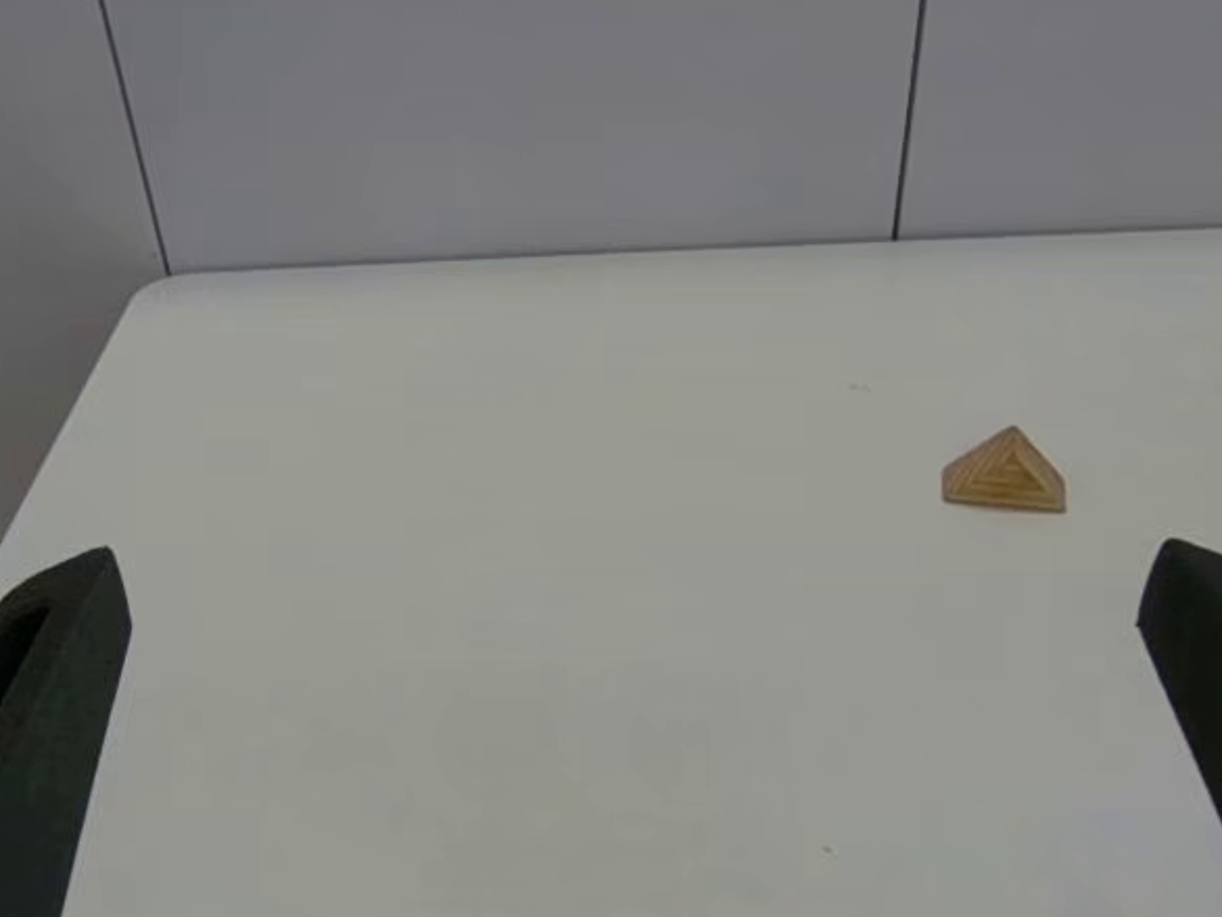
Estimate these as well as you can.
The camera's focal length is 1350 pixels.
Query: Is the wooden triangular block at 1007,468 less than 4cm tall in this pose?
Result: yes
